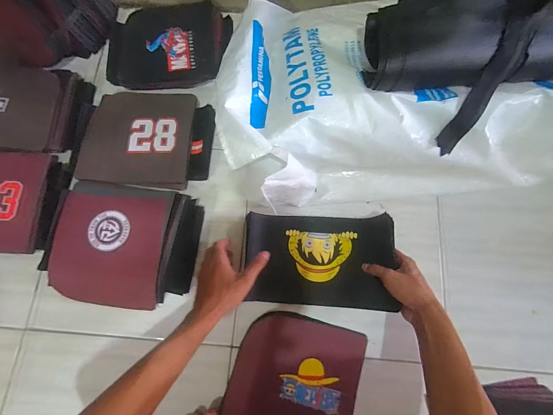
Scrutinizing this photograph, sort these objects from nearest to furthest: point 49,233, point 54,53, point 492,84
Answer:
point 492,84 < point 49,233 < point 54,53

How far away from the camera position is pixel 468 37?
0.47m

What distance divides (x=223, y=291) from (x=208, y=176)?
0.27m

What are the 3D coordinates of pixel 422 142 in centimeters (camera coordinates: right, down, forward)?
(26.3, -11.7, 52.2)

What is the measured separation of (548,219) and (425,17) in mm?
467

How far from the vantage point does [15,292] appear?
65.6 cm

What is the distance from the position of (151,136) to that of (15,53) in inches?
13.77

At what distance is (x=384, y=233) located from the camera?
1.738ft

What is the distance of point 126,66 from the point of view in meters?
0.67

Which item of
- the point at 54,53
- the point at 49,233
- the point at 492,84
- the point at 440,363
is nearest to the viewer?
the point at 440,363

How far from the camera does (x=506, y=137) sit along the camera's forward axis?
1.725 ft

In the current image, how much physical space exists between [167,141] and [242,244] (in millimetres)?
266

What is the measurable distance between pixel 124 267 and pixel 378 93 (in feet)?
1.92

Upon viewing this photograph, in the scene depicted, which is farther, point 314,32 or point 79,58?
point 79,58

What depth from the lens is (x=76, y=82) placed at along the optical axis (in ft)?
2.21

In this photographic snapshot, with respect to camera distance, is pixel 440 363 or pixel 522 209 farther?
pixel 522 209

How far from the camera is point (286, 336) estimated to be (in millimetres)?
543

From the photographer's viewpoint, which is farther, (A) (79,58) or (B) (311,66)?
(A) (79,58)

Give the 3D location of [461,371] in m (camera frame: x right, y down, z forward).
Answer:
(0.228, 0.202, 0.357)

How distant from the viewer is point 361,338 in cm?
54.0

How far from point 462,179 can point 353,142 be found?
0.25 metres

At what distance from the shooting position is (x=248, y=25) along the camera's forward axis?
0.59 meters

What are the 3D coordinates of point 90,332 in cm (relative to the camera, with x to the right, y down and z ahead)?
(-35.2, 23.7, 54.8)
